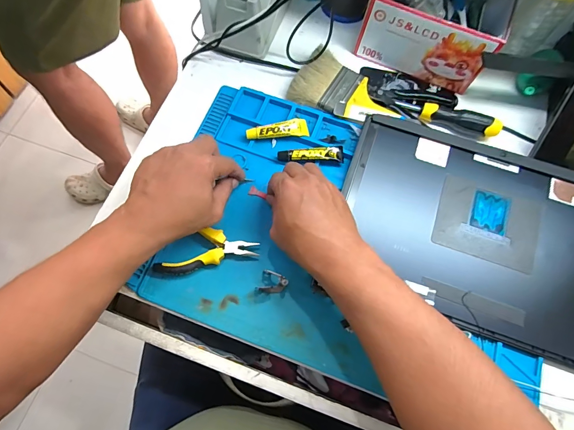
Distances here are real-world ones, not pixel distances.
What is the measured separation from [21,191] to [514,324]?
1.513 m

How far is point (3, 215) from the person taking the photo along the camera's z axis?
1.177 meters

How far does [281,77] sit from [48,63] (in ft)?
1.951

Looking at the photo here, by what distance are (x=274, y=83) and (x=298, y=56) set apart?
6.0 centimetres

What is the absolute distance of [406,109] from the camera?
51.3 cm

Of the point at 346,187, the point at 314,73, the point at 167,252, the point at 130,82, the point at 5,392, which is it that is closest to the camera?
the point at 5,392

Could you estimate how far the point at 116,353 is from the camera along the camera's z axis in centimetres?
106.3

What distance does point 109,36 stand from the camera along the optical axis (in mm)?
811

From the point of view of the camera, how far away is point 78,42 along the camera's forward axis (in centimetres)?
75.1

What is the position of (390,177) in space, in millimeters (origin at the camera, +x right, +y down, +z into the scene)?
(131, -47, 457)

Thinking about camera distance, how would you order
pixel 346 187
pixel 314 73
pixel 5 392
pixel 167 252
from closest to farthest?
1. pixel 5 392
2. pixel 167 252
3. pixel 346 187
4. pixel 314 73

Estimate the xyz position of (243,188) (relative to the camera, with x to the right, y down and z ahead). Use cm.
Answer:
(-5.7, -3.3, 43.9)

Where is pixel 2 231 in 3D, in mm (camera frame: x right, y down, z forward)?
(-1042, 60, 1161)

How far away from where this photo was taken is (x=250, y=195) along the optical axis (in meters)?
0.441

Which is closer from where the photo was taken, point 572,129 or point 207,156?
point 207,156

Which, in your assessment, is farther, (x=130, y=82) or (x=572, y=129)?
(x=130, y=82)

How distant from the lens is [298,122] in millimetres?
471

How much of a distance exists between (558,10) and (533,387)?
0.485 m

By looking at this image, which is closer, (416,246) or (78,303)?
(78,303)

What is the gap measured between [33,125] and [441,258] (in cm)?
154.7

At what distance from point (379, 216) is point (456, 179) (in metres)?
0.115

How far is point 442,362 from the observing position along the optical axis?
27.1 centimetres

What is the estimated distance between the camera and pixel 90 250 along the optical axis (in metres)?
0.307
